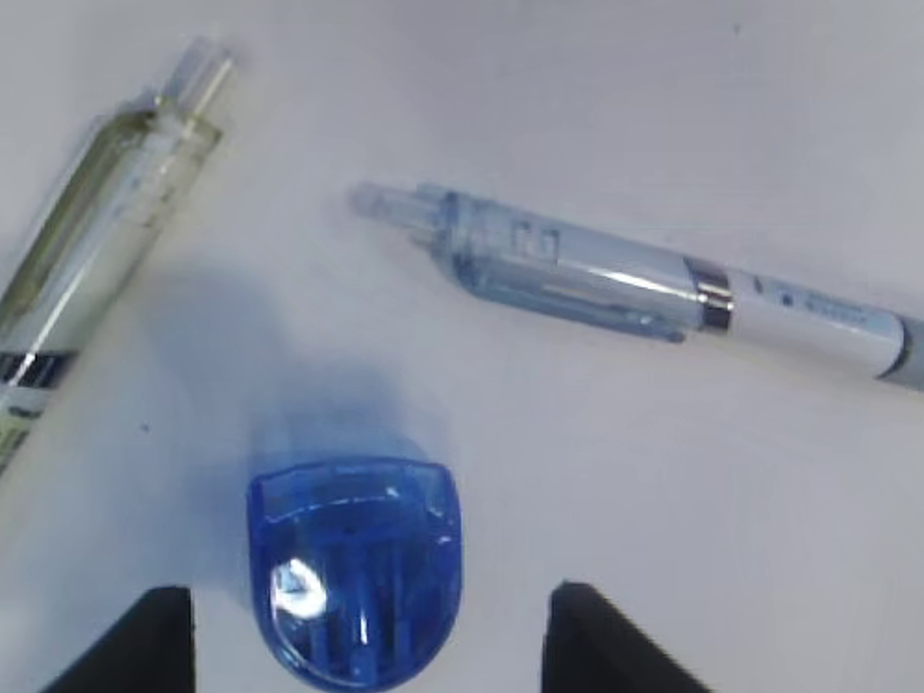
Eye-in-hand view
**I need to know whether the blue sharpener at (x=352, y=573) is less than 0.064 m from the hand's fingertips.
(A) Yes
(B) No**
(A) Yes

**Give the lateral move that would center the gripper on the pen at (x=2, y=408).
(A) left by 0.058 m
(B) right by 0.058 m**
(A) left by 0.058 m

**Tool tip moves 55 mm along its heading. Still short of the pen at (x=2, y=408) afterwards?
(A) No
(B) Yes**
(A) No

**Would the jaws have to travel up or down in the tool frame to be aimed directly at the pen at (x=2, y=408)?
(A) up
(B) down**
(A) up

